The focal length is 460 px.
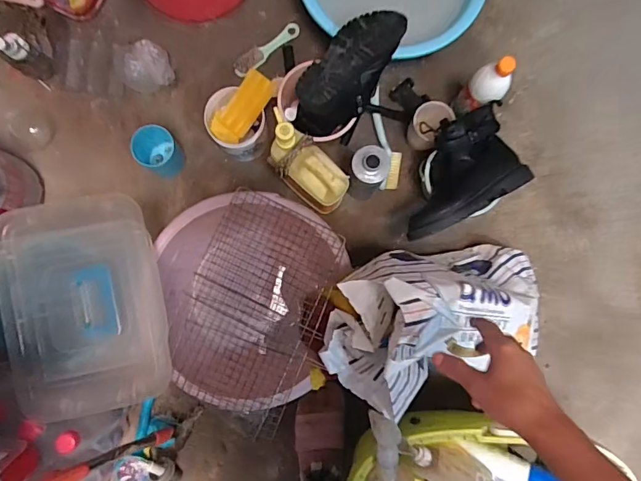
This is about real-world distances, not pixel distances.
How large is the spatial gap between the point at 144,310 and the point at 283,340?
9.02 inches

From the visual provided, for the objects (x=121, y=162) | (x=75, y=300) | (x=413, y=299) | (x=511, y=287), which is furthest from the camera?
(x=121, y=162)

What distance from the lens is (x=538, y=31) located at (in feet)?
3.32

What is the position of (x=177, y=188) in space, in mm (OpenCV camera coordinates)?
(-302, -110, 966)

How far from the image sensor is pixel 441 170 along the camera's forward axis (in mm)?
826

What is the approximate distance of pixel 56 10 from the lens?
0.93 m

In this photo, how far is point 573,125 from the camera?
3.367 feet

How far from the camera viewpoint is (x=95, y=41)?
96.9 cm

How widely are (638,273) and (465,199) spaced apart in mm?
501

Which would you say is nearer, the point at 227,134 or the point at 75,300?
the point at 75,300

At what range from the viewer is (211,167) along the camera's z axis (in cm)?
98.3

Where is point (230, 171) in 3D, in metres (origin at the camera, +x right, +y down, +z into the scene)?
(-0.186, -0.141, 0.938)

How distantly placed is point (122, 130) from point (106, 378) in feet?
1.68

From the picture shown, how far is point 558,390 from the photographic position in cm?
96.5

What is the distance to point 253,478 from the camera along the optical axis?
2.964ft

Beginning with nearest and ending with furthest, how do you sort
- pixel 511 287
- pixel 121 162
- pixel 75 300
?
pixel 75 300 < pixel 511 287 < pixel 121 162

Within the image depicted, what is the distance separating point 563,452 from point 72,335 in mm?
674

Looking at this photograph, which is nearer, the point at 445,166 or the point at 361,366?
the point at 361,366

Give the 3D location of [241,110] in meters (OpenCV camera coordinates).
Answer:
(-0.140, -0.232, 0.815)

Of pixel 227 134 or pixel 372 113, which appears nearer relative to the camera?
pixel 227 134

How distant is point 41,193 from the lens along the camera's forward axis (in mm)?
902

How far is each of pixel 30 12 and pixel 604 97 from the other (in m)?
1.22

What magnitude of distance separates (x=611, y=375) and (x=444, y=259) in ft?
1.52
